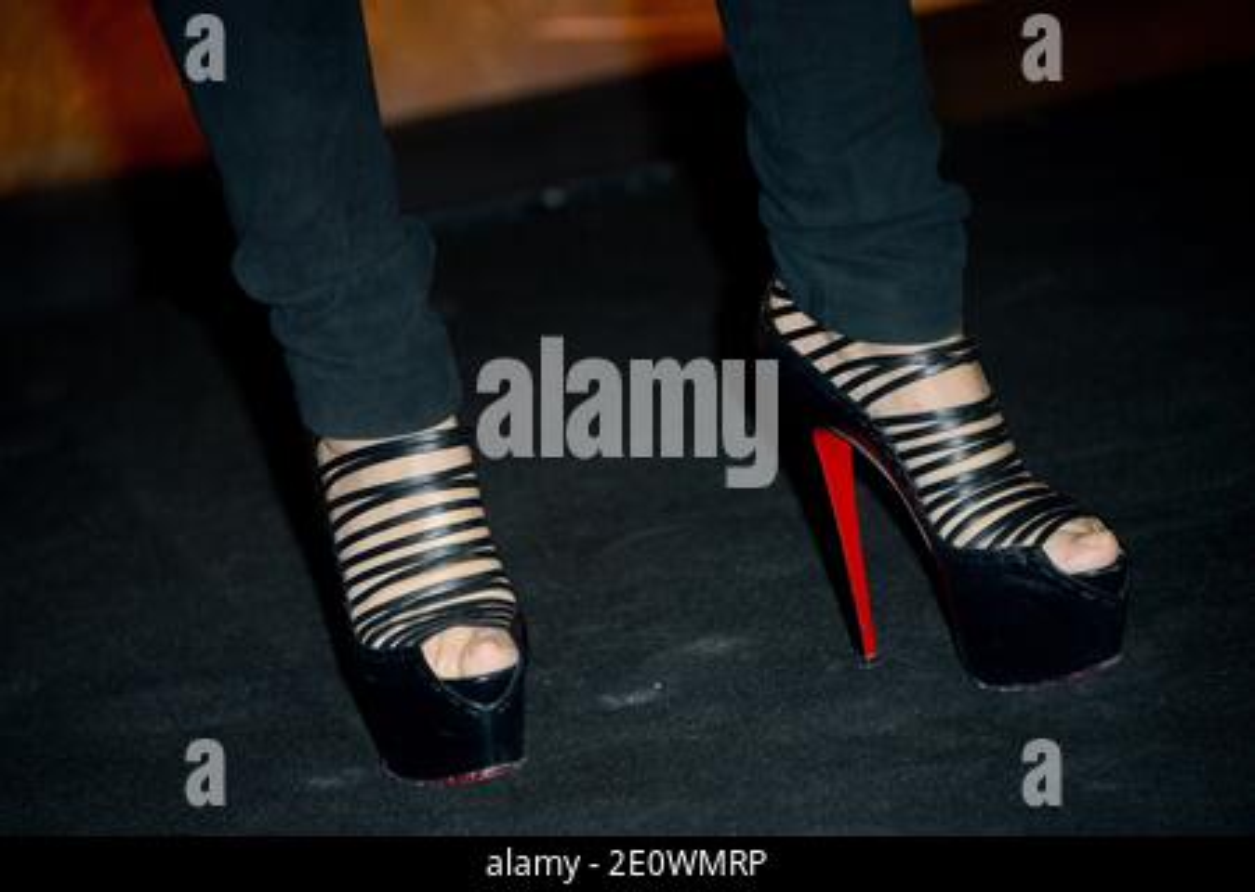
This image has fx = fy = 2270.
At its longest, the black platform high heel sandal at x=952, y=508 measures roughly 25.0cm.
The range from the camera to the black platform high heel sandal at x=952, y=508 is 115.0cm.
